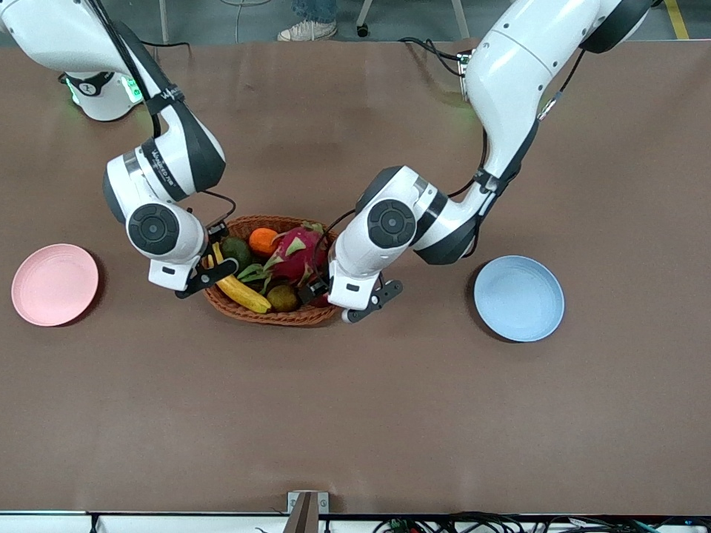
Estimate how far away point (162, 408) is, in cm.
103.5
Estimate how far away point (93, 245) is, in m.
1.170
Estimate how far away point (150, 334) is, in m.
1.091
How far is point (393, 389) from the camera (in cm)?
103.9
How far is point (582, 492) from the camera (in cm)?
96.2
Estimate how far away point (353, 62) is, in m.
1.337
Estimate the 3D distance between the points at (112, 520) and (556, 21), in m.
1.125
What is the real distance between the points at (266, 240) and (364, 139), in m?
0.406
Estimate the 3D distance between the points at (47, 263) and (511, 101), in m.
1.033
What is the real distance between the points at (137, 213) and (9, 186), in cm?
78.5
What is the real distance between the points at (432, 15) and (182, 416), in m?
2.342
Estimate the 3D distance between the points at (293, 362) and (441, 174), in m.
0.593
